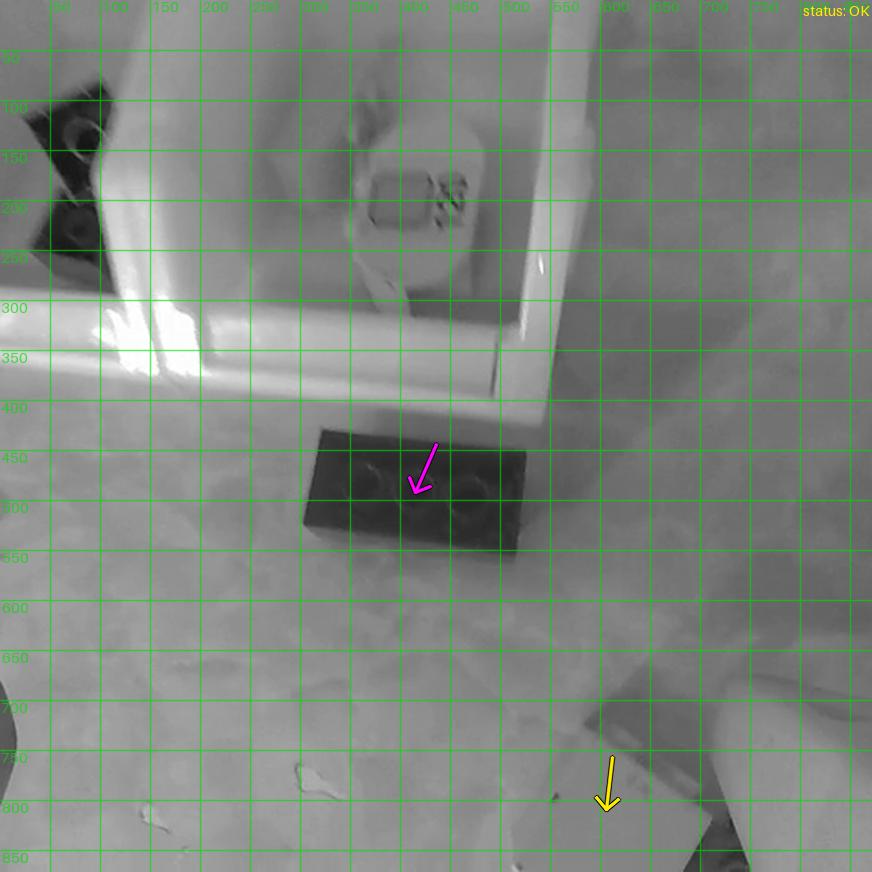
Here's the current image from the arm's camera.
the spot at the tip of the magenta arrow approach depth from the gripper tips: 0.119 m
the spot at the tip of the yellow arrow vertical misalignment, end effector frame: Down: 0.082 m
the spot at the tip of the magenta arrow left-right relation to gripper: Right
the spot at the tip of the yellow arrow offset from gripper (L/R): Right: 0.059 m
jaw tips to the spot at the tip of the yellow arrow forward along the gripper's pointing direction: 0.047 m
